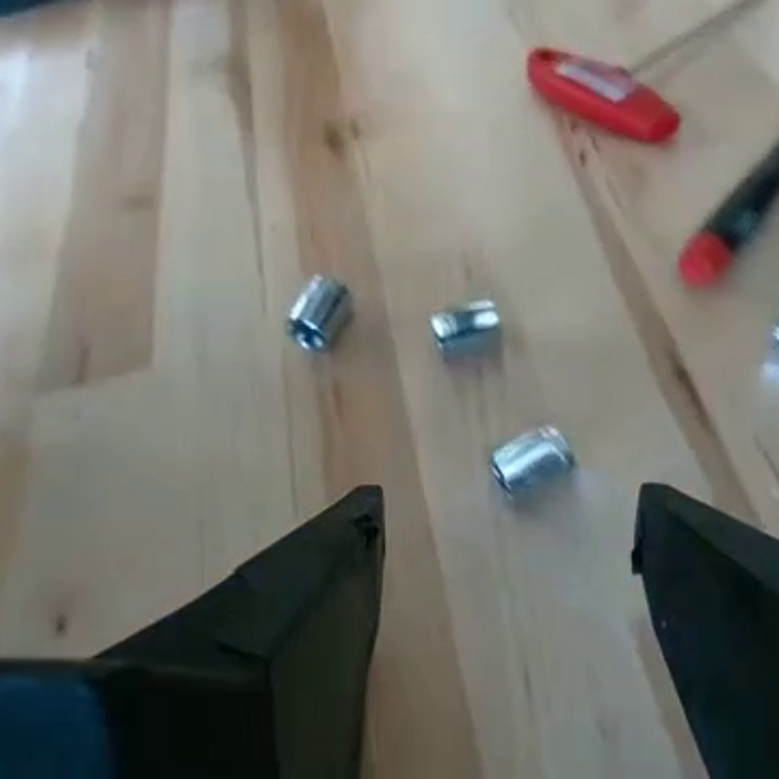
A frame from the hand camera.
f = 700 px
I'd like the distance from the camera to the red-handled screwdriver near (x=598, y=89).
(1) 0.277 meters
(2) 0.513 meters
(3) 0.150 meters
1
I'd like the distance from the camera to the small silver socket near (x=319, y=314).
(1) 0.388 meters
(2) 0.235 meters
2
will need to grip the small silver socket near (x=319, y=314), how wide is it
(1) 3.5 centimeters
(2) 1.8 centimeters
2
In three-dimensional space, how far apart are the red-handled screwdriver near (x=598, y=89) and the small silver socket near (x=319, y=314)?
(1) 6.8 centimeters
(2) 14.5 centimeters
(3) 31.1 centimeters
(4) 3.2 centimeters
2
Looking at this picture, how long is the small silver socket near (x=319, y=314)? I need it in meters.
0.025 meters
